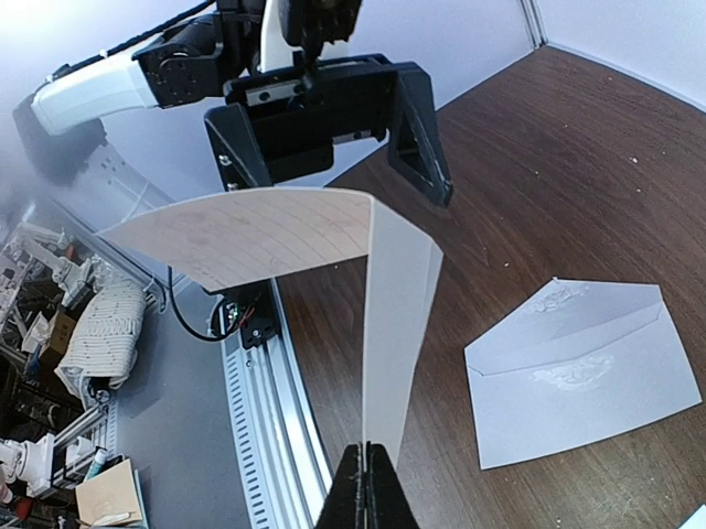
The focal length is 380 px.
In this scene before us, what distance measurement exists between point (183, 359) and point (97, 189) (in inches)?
13.84

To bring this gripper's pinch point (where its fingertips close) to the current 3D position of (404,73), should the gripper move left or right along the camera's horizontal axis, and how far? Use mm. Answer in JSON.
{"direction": "right", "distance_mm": 24}

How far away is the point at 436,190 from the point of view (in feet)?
0.613

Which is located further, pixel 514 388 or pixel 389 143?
pixel 514 388

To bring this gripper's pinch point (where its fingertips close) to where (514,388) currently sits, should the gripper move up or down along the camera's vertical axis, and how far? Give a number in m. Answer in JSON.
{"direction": "down", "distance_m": 0.067}

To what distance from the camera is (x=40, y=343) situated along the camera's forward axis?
2108 millimetres

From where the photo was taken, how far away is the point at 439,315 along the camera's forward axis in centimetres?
41.9

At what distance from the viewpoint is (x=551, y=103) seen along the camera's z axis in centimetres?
52.2

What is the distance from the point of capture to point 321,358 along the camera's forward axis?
18.33 inches

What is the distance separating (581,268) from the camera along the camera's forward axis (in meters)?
0.359

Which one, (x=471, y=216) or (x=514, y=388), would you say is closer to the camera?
(x=514, y=388)

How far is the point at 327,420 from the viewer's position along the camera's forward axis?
0.410 metres

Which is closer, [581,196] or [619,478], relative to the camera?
[619,478]

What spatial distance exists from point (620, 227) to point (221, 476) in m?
0.591

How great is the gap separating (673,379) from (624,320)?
8.0cm

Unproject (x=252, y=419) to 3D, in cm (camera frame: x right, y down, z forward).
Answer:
(-14.2, 21.0, 45.7)

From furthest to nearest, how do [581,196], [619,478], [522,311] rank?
[581,196], [522,311], [619,478]

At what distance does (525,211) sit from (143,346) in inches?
29.90

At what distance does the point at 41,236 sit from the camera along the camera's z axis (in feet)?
3.164

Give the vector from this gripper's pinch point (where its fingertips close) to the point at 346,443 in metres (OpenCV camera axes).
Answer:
(-0.014, 0.145, 0.288)

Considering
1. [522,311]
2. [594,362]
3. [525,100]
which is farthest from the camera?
[525,100]

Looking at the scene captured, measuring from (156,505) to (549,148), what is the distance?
80.6 cm

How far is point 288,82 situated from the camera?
191mm

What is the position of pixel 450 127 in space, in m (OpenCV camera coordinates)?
(0.160, -0.234, 0.609)

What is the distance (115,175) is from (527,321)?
0.497 meters

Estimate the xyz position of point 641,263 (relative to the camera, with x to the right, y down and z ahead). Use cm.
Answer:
(30.3, 0.2, 32.2)

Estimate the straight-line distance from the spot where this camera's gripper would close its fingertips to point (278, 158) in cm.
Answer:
17.7
